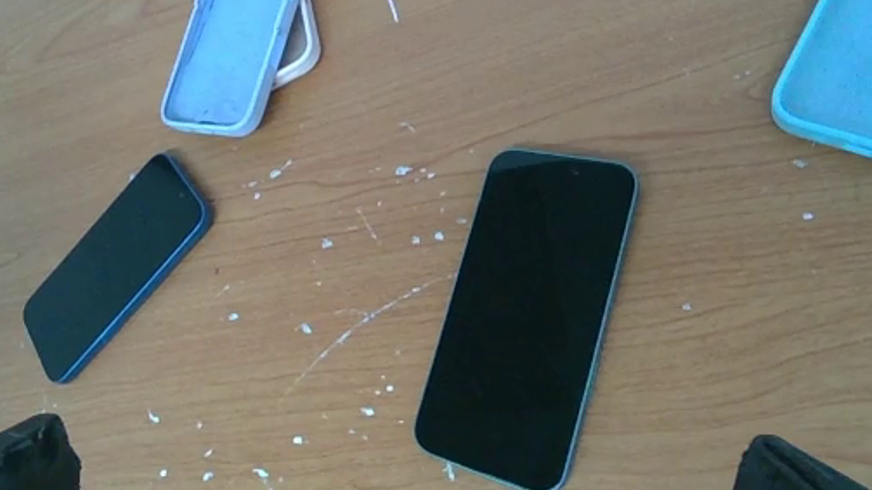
Need the left-right offset of the phone near (515, 361) wrt the fingertips.
Something like 4.8 centimetres right.

Compute the distance along the gripper's forward axis from the finger tips to the phone near (515, 361).
16.6 centimetres forward.

